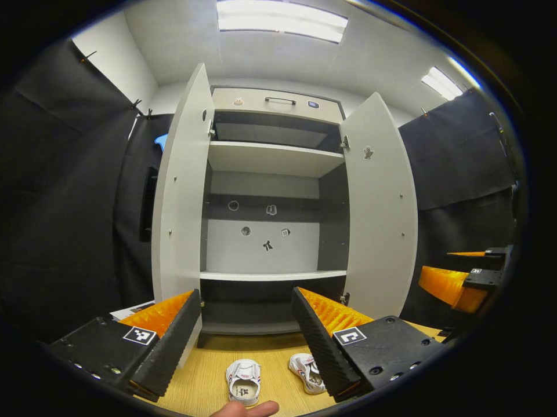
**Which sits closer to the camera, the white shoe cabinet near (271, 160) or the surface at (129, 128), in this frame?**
the white shoe cabinet near (271, 160)

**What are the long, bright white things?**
Ceiling lights.

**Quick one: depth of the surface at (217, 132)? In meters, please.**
0.689 meters

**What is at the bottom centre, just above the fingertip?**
It is a small white shoe.

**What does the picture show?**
A fisheye view of an open, light-coloured cabinet with shelves, a pair of small shoes in front of it, and black gripper jaws with orange pads in the foreground.

